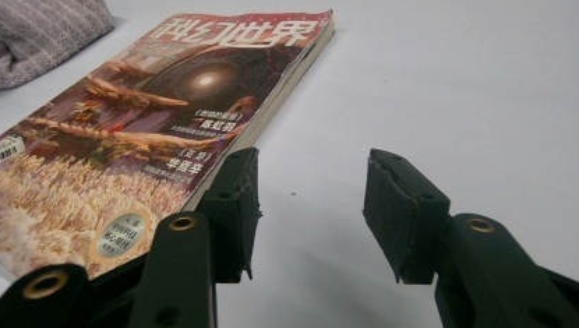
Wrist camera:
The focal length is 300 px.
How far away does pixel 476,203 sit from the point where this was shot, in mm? 139 mm.
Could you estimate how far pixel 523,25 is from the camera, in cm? 23.1 cm.
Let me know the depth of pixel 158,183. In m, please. 0.161 m.
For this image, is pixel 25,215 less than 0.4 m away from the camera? Yes.
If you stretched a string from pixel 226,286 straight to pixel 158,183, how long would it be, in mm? 68 mm.
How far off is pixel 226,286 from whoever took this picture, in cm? 12.9 cm.
